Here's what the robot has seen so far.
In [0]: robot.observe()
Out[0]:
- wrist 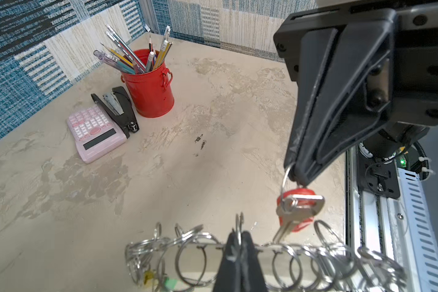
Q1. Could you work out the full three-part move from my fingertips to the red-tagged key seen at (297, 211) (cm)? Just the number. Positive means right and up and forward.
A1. [3.2, 0.2, 1.4]

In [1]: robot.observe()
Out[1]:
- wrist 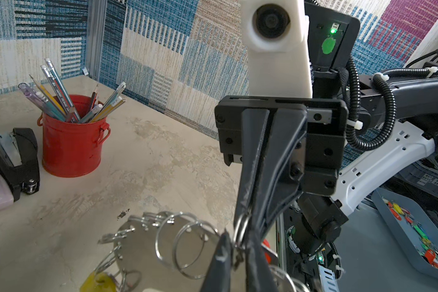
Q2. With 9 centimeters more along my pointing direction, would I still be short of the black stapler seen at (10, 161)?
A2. Yes

